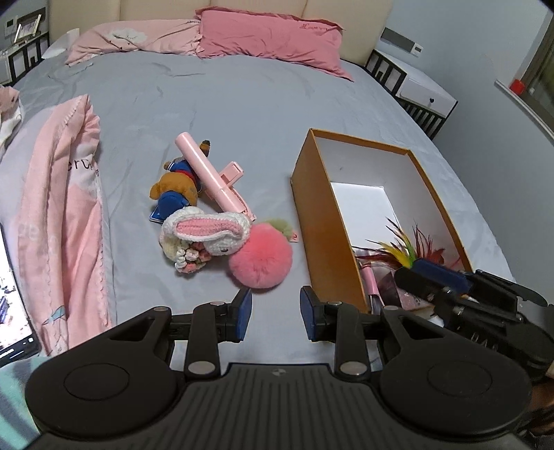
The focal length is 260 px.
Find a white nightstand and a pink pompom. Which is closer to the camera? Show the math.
White nightstand: pixel (429, 105), depth ≈ 108.6 cm
Pink pompom: pixel (262, 263), depth ≈ 31.5 cm
Depths: 31.5 < 108.6
Closer: pink pompom
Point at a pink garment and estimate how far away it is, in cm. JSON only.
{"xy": [60, 213], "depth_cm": 24.3}
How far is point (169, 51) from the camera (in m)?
0.71
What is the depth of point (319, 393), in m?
0.06
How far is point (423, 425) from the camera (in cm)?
4.4
